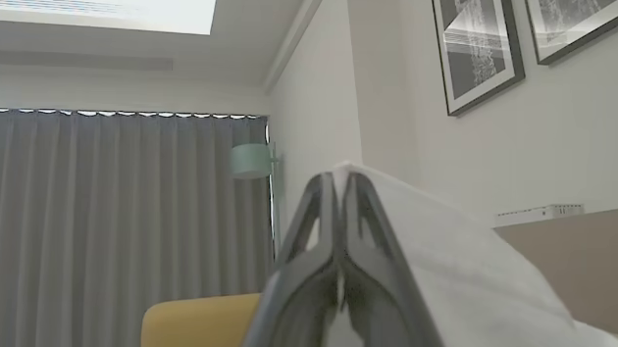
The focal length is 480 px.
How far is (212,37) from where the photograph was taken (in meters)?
3.316

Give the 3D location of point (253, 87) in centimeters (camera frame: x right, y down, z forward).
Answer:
(-47.4, -74.6, 414.3)

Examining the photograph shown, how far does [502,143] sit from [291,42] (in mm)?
1931

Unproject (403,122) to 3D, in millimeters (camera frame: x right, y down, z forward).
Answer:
(438, -239, 2182)

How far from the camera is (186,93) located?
3976mm

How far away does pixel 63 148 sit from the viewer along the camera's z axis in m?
3.652

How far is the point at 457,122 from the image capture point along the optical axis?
1.862m

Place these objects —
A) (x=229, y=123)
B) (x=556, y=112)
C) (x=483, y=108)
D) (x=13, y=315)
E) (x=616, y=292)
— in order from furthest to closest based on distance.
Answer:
1. (x=229, y=123)
2. (x=13, y=315)
3. (x=483, y=108)
4. (x=556, y=112)
5. (x=616, y=292)

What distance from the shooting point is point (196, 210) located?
150.14 inches

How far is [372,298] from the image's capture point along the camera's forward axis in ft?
0.252

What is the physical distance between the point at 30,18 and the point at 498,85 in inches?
111.62

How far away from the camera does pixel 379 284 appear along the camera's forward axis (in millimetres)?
75

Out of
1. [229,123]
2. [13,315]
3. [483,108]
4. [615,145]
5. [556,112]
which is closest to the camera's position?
[615,145]

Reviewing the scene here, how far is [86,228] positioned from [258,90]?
172.3cm

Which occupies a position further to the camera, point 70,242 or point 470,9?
point 70,242

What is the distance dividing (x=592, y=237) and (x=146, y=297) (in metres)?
3.267

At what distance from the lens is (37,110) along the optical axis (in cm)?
364.8

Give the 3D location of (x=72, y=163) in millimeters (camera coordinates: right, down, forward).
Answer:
(-1756, -81, 3640)

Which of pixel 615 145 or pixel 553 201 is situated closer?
pixel 615 145

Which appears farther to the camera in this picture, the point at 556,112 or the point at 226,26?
the point at 226,26

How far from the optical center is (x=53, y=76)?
12.199 feet

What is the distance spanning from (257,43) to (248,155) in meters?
0.809

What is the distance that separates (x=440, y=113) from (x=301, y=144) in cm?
125.2
